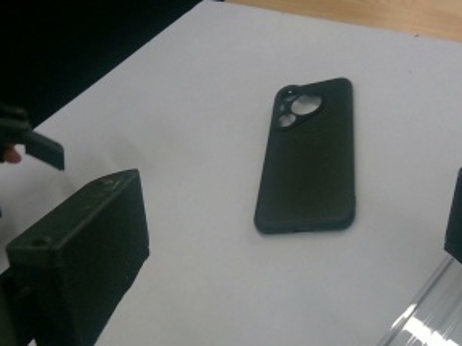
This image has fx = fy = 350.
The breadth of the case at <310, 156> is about 3.0 inches.
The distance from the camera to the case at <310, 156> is 11.4 inches.
